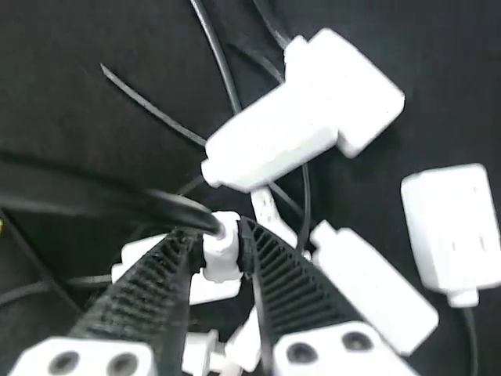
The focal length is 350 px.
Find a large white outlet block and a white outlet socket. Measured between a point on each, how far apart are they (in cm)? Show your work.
Large white outlet block: pixel (300, 130), depth ≈ 13.3 cm
White outlet socket: pixel (452, 223), depth ≈ 14.6 cm
Gap in the image plane ≈ 7.4 cm
Depth gap = 14.6 - 13.3 = 1.3 cm
Straight-line distance = √(gap in the image plane² + depth gap²) = √(7.4² + 1.3²) = 7.5 cm
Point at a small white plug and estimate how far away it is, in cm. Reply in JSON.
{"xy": [221, 254], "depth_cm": 11.9}
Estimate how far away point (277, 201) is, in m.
0.170
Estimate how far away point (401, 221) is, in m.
0.166
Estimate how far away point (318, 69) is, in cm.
15.6
